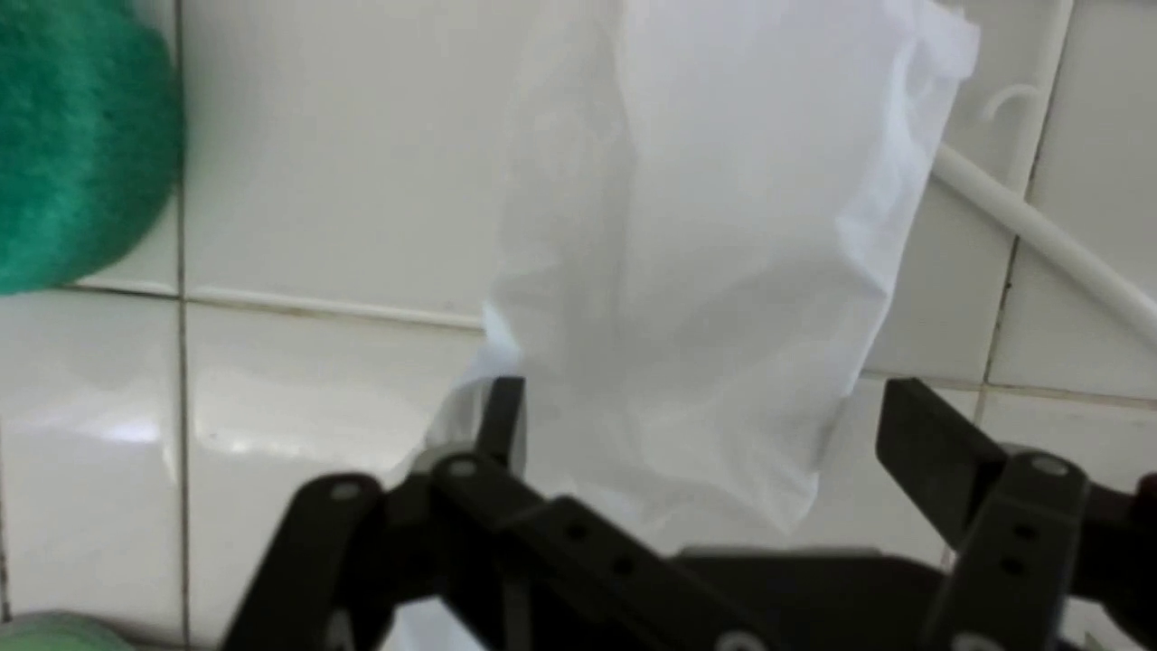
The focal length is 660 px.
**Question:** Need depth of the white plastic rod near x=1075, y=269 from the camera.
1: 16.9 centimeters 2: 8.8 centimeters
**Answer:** 1: 16.9 centimeters

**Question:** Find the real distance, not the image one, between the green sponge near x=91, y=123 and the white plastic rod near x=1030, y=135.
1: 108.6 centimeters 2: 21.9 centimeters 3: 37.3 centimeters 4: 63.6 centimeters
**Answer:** 2: 21.9 centimeters

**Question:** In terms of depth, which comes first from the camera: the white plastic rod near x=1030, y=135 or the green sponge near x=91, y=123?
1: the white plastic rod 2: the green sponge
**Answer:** 2: the green sponge

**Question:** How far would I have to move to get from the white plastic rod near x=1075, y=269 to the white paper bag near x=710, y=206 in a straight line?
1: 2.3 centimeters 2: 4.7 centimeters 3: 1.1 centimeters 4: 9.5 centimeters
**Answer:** 4: 9.5 centimeters

